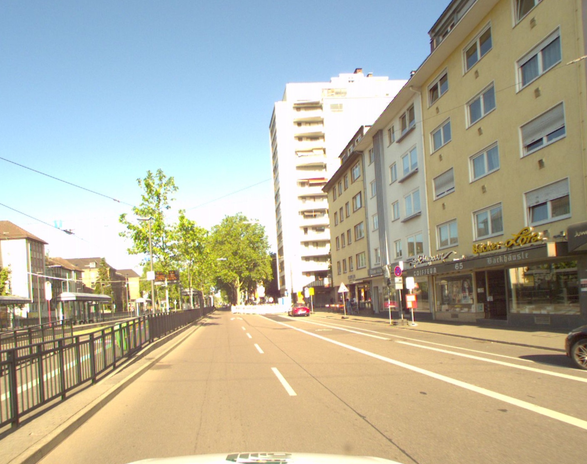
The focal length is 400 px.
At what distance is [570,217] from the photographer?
16.2m

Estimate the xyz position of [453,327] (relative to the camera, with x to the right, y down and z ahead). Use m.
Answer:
(7.61, 4.58, 19.71)

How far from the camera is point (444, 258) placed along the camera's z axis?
21.4 m

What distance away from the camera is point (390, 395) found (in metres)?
6.30

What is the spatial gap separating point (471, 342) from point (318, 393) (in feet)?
31.7

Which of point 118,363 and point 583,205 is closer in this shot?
point 118,363

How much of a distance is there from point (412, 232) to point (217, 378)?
22.5 m

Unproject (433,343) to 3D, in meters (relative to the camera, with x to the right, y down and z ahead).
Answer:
(4.85, 3.88, 14.21)

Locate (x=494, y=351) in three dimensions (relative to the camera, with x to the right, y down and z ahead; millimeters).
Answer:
(5650, 3381, 11596)

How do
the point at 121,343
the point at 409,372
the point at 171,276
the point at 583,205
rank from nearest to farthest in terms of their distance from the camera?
the point at 409,372 → the point at 121,343 → the point at 583,205 → the point at 171,276

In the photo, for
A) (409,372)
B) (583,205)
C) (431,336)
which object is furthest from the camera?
(431,336)

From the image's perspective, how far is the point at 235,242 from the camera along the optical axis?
77.3 meters

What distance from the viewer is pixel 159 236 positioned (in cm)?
1805

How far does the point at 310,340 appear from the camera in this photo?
1633cm

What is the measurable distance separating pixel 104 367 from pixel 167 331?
28.4ft

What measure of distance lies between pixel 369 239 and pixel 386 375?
28.2 meters

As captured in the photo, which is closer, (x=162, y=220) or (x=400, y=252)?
(x=162, y=220)

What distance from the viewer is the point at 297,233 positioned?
75207mm

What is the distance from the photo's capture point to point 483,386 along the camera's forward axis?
22.9 feet

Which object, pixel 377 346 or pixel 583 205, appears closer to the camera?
pixel 377 346

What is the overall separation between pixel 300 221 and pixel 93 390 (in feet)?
224

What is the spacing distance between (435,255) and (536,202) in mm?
7859

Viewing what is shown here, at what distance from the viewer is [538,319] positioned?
1725 centimetres
